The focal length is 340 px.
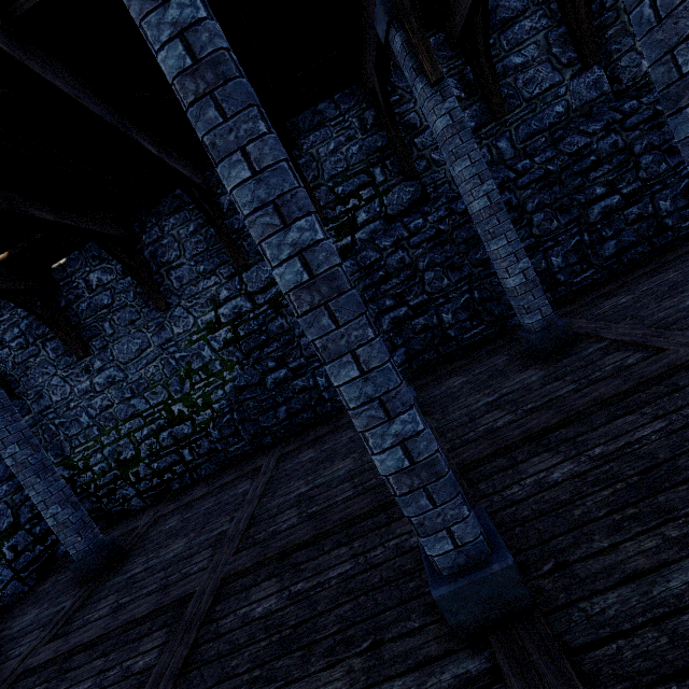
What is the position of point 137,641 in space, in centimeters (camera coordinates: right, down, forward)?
(-226, 324, 376)

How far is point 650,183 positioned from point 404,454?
817 cm

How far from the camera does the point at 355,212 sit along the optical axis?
7.44 m

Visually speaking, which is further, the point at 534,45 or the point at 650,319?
the point at 534,45

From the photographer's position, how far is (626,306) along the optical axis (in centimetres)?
539

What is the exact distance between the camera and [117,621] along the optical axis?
4.26m

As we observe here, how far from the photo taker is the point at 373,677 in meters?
2.20

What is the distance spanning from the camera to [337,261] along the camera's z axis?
6.25 feet

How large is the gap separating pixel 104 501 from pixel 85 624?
4738 mm

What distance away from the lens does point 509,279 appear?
507cm

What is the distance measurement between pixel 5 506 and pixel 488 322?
11.1 meters

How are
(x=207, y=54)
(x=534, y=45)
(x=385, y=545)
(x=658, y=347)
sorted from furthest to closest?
1. (x=534, y=45)
2. (x=658, y=347)
3. (x=385, y=545)
4. (x=207, y=54)

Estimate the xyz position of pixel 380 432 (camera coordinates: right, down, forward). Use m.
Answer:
(0.21, 0.51, 2.01)

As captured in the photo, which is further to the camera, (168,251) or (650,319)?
(168,251)

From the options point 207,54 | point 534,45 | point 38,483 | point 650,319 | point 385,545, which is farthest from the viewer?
point 534,45

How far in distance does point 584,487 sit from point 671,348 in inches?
88.5

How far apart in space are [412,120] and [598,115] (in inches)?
143

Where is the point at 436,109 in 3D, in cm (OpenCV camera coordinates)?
(127, -324, 475)

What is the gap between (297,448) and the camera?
273 inches

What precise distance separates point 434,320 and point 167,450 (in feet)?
23.1

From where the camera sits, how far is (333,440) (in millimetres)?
6359

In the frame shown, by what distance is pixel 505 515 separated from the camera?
285 centimetres

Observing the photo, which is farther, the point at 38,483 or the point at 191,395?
the point at 191,395
